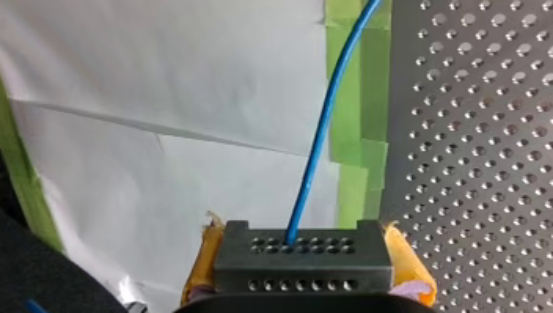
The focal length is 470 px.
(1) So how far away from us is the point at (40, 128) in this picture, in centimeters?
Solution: 54.6 cm.
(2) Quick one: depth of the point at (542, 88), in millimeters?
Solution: 337 mm.
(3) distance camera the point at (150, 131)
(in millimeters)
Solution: 484 mm.
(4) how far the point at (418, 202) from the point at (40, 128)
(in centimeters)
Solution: 41.9 cm.
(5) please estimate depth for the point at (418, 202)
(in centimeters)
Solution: 41.1 cm.
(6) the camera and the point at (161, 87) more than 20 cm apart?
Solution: Yes.
